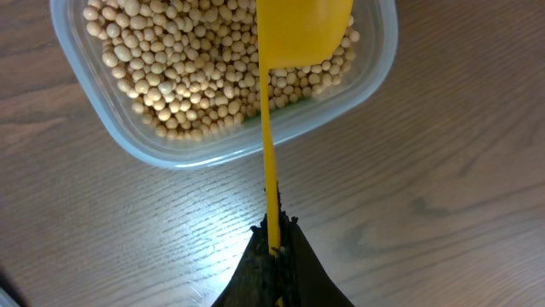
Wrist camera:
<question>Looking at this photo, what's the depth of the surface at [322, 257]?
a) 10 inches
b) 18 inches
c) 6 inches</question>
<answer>a</answer>
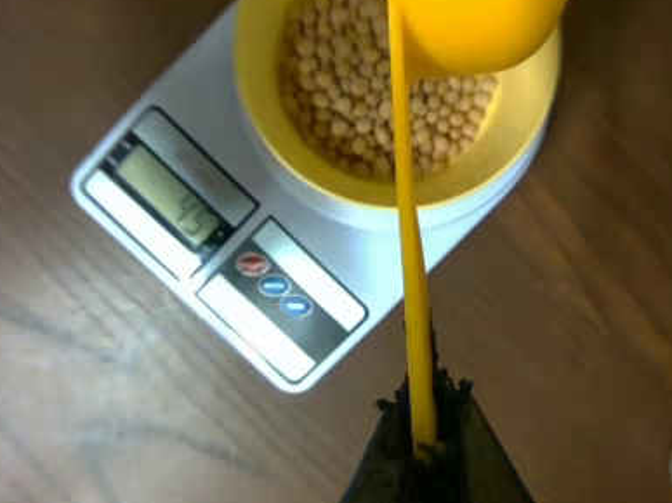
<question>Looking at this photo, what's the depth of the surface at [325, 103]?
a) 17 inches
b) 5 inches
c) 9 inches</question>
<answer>c</answer>
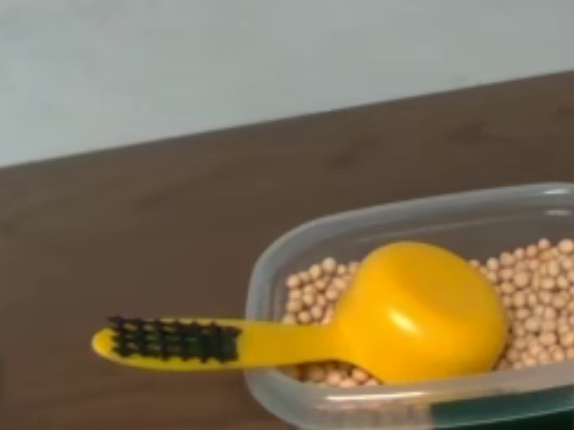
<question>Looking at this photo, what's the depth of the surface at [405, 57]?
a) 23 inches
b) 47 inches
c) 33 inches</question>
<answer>a</answer>
